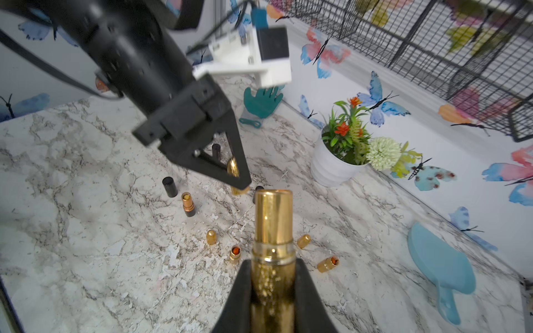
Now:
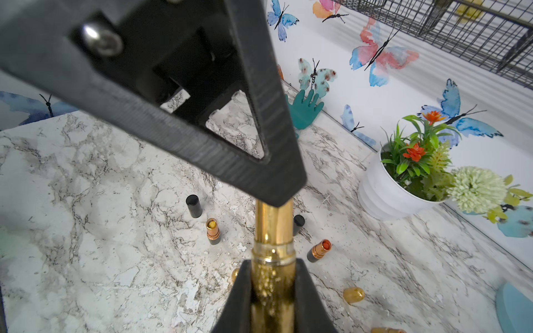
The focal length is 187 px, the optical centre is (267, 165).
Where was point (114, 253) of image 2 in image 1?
[101, 231]
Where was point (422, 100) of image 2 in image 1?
[357, 89]
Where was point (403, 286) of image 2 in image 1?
[343, 232]
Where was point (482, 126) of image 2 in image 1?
[397, 107]
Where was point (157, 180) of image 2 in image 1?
[133, 169]
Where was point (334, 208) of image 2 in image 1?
[291, 181]
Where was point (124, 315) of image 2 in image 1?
[117, 276]
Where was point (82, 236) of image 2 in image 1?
[68, 221]
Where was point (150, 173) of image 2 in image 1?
[126, 163]
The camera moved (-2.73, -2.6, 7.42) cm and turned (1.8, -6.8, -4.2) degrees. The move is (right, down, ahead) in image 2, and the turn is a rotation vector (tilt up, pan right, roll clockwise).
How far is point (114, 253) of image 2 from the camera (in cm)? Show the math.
Match in image 1: (101, 231)
Lens distortion: small, but non-square pixels can throw off triangulation
Estimated depth ≈ 28.3 cm
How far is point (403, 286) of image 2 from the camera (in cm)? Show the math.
Match in image 1: (343, 232)
Lens distortion: small, but non-square pixels can throw off triangulation
Estimated depth ≈ 32.5 cm
